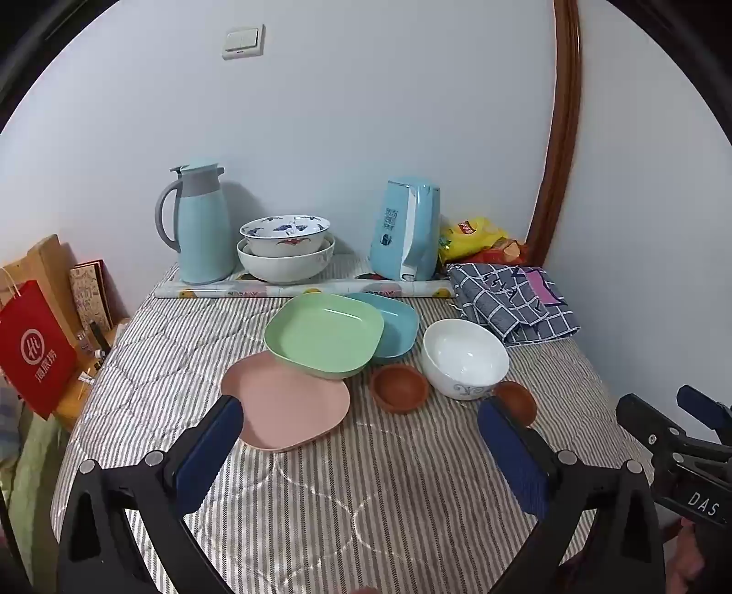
**Length of the straight line joining point (337,314) and point (236,95)? Answer in cm.**
approx. 51.9 centimetres

**Could you estimate how far point (236,95) is from the camera? Answer in cm.**
approx. 41.0 centimetres

**What depth would a depth sensor at the camera report for point (495,468)? Answer in cm.**
approx. 26.9 centimetres

**From where the camera stands, is point (476,341) or point (377,87) closer?**
point (476,341)

**how far apart point (495,468) and point (527,114)
Answer in cm.**
approx. 79.0 centimetres

**Camera distance of point (308,97)? Answer in cm.**
approx. 44.5 centimetres

**Distance of point (337,314) from the lens? Answer in cm.**
approx. 40.6 centimetres

